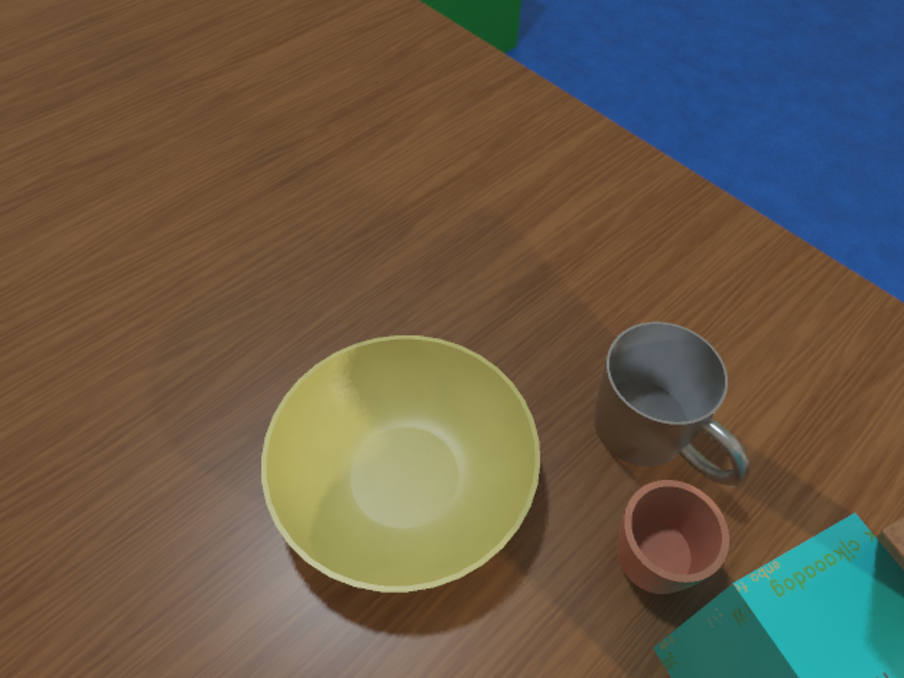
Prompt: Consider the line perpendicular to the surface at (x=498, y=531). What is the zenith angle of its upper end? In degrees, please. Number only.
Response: 58

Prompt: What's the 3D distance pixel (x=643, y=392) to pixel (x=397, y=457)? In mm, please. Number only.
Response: 176

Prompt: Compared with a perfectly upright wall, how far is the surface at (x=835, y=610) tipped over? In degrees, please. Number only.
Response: 90

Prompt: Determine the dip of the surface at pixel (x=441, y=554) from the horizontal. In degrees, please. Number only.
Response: 41

